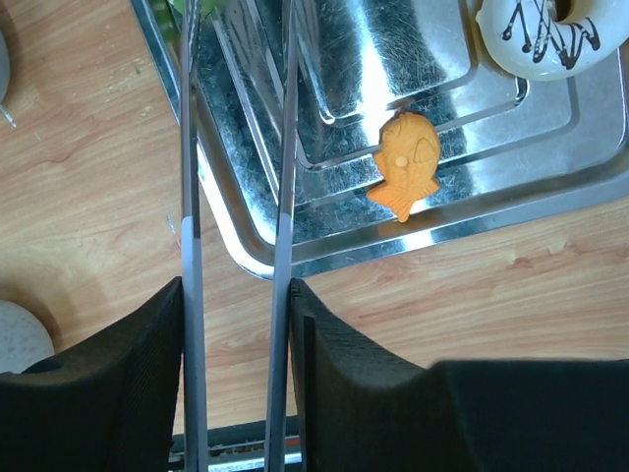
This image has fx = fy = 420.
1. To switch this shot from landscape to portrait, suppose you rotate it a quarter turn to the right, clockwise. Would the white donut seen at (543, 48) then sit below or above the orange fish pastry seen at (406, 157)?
Below.
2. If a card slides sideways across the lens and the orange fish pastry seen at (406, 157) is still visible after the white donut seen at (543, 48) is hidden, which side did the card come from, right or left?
Right.
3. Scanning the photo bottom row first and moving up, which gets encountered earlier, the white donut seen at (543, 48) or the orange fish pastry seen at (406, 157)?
The orange fish pastry.
